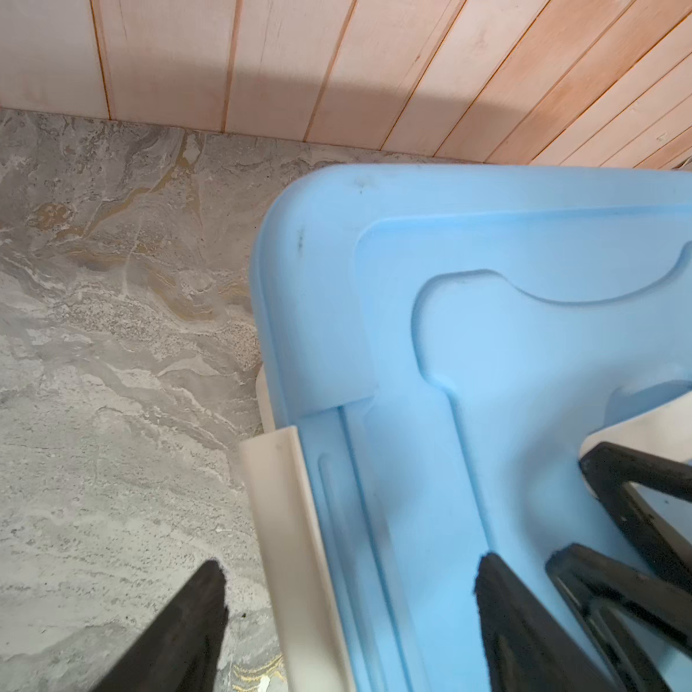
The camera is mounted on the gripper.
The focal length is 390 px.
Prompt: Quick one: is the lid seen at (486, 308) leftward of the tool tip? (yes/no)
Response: no

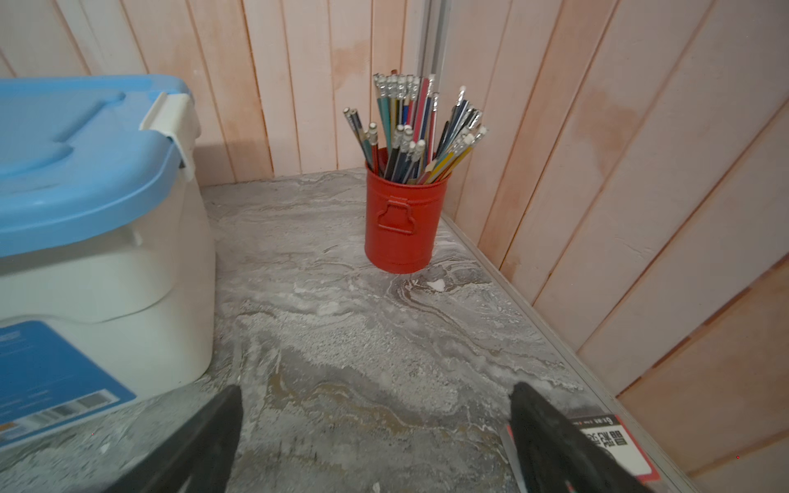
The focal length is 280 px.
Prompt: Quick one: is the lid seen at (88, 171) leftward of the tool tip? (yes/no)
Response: yes

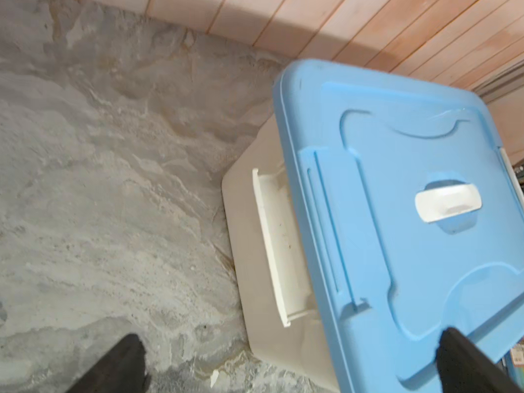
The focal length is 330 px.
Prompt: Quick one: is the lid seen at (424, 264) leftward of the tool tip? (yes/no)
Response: no

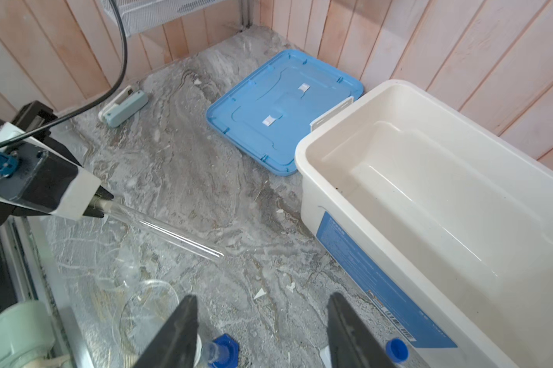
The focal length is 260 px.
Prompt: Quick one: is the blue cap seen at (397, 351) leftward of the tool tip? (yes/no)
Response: no

